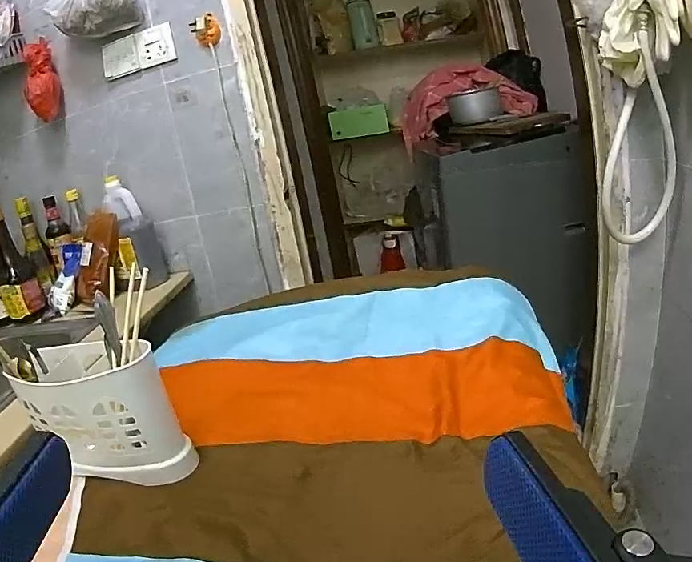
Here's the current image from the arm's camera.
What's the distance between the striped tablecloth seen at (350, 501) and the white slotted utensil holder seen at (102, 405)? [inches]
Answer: 8.9 in
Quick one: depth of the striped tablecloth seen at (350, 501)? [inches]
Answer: 14.3 in
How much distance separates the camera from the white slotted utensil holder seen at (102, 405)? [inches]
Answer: 15.0 in
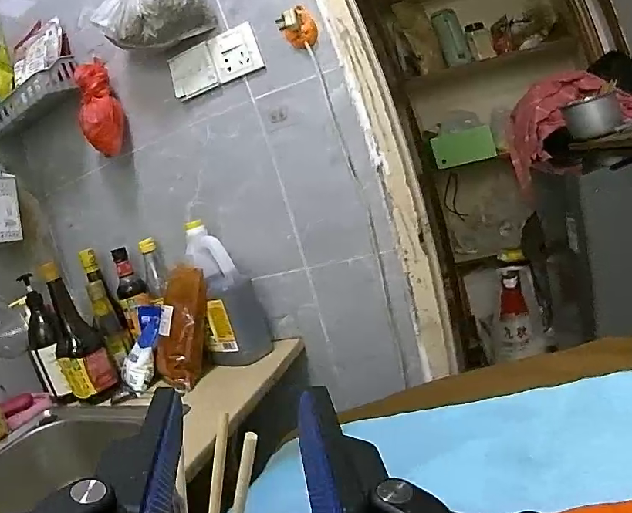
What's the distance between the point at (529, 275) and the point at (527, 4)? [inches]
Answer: 44.9 in
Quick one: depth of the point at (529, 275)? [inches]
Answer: 64.6 in
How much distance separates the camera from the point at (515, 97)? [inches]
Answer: 71.3 in
